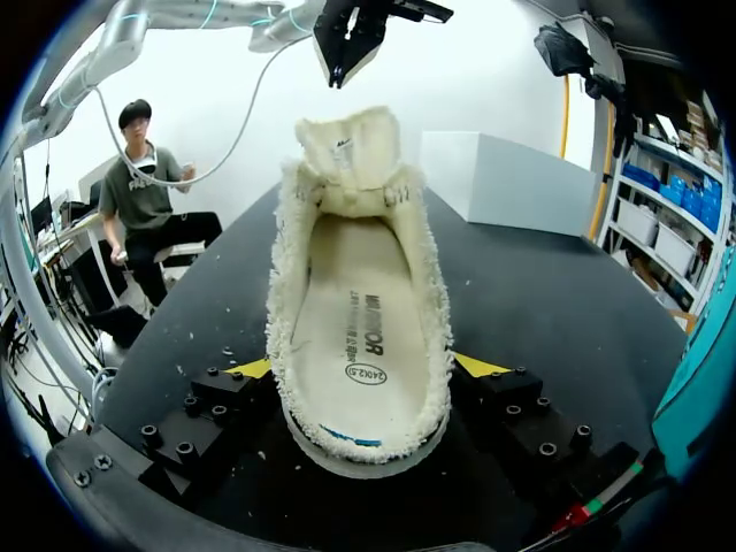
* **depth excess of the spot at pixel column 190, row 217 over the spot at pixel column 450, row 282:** 80.2 centimeters
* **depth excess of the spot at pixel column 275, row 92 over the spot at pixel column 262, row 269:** 88.9 centimeters
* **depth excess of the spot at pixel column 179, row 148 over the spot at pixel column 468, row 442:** 106.7 centimeters
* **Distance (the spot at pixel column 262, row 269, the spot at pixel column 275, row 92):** 149.6 centimeters
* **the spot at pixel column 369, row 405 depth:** 8.0 centimeters
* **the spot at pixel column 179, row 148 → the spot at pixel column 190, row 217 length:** 71.8 centimeters
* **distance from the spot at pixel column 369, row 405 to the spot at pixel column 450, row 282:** 15.5 centimeters
